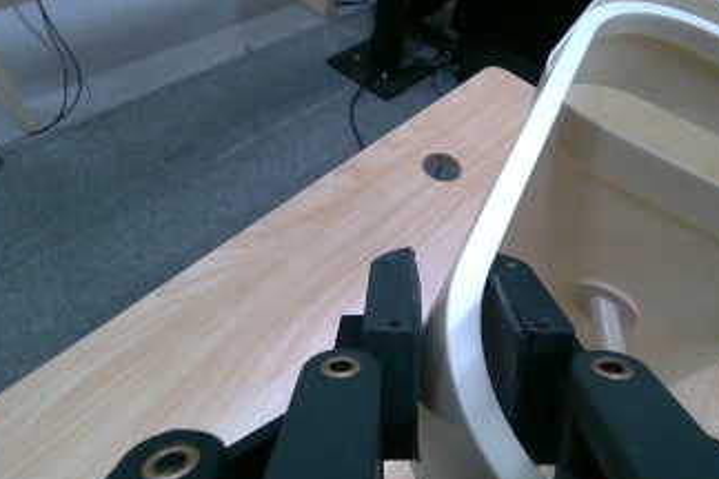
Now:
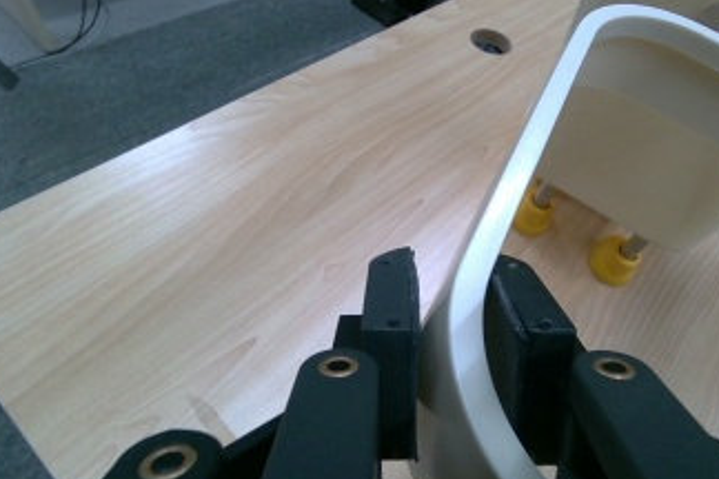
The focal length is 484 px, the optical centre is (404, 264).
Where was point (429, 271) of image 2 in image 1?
hidden
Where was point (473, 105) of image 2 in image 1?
[424, 241]
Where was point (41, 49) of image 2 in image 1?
[24, 130]
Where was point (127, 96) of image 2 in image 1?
[110, 172]
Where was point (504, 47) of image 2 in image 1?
[455, 171]
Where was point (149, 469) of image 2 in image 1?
on the gripper
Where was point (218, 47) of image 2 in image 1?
[198, 116]
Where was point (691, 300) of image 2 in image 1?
hidden
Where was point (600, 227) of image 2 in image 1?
hidden
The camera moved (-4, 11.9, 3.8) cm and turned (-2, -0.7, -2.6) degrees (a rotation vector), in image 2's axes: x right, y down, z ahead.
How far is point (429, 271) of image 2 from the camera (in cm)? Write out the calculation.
Same point in image 1: hidden, so can't triangulate
Depth by eye: about 36.9 cm
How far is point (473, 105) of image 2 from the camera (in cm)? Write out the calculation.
Same point in image 1: (424, 241)
Lens distortion: small
With the camera's turn undone = (424, 241) rotated by (2, 0.7, 2.6) degrees = (431, 225)
Parallax in y = 225 - 105 = 120 px
Pixels from centre = 225 - 264 = -39 px
Depth = (focal length * move down - pixels from centre * move ahead) / parallax = (484 * 11.9 - (-39) * 3.8) / 120 = (5759.6 - (-148.2)) / 120 = 5907.8 / 120 = 49.2 cm
